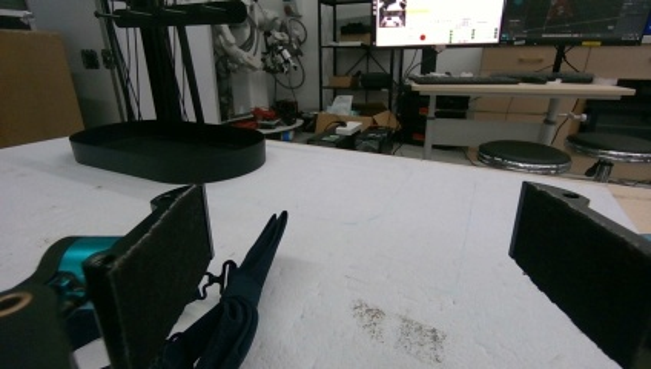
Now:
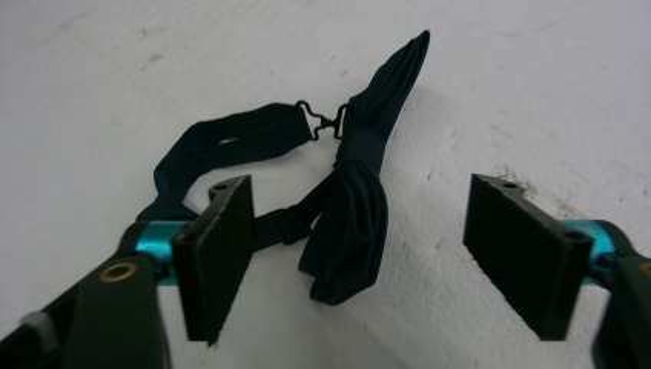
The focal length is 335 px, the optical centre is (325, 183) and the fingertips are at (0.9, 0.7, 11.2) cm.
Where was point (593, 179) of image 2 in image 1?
[420, 299]
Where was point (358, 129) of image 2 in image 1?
[238, 276]
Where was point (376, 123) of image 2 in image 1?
[253, 270]
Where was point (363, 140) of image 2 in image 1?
[242, 283]
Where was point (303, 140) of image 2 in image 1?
[193, 298]
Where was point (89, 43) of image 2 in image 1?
out of view
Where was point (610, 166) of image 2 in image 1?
[429, 290]
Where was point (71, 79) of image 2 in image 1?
out of view
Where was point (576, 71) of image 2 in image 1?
[396, 239]
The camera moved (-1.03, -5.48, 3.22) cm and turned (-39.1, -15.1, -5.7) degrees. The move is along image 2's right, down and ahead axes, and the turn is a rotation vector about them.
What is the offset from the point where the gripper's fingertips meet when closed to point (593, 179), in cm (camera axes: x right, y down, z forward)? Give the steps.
Match in image 1: (420, 299)
Lens distortion: small
Without the rotation = (420, 299) rotated by (39.1, 15.1, 5.7) degrees = (526, 75)
Disparity in y = 75 - 179 = -104 px
Pixels from centre = 75 - 183 = -108 px
Depth = (focal length × move down - pixels from centre × move ahead) / disparity = (335 × (-5.48) - (-108) × 3.22) / (-104) = (-1835.8 - (-347.76)) / (-104) = -1488.04 / (-104) = 14.3 cm
Right of the camera ≈ 11.6 cm
Down from the camera ≈ -0.2 cm
From the fingertips = (right, down, depth) - fingertips = (11.6, -0.2, 14.3) - (0.9, 0.7, 11.2) = (10.7, -0.9, 3.1) cm
Is that point where the fingertips would close? no
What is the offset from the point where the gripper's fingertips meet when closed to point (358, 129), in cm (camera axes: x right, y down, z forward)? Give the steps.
Match in image 1: (238, 276)
Lens distortion: small
Without the rotation = (238, 276) rotated by (39.1, 15.1, 5.7) degrees = (332, 31)
Disparity in y = 31 - 129 = -98 px
Pixels from centre = 31 - 183 = -152 px
Depth = (focal length × move down - pixels from centre × move ahead) / disparity = (335 × (-5.48) - (-152) × 3.22) / (-98) = (-1835.8 - (-489.44)) / (-98) = -1346.36 / (-98) = 13.7 cm
Right of the camera = (x - centre x) × depth / focal length = (358 - 325) × 13.7 / 335 = 1.3 cm
Down from the camera = (y - centre y) × depth / focal length = (129 - 183) × 13.7 / 335 = -2.2 cm
From the fingertips = (right, down, depth) - fingertips = (1.3, -2.2, 13.7) - (0.9, 0.7, 11.2) = (0.4, -2.9, 2.5) cm
Is that point where the fingertips would close? no
